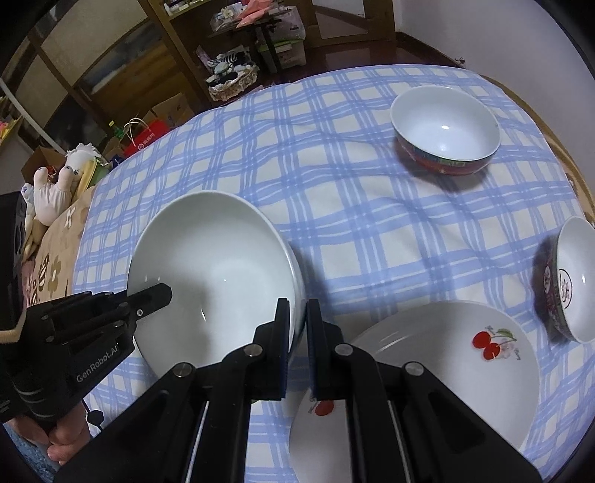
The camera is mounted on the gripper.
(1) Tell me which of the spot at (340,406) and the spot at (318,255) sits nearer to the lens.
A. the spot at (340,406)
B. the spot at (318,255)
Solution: A
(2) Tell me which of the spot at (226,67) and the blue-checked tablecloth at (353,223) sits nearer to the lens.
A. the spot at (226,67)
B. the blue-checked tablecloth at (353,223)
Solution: B
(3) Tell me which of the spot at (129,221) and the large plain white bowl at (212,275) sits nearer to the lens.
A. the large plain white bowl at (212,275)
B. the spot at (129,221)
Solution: A
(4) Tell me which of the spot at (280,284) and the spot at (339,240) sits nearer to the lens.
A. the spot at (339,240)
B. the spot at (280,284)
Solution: B
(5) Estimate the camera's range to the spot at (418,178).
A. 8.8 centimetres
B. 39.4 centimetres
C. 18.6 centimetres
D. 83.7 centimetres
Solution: C
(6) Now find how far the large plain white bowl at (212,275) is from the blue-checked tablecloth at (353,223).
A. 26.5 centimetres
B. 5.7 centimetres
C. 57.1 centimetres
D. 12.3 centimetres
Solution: D
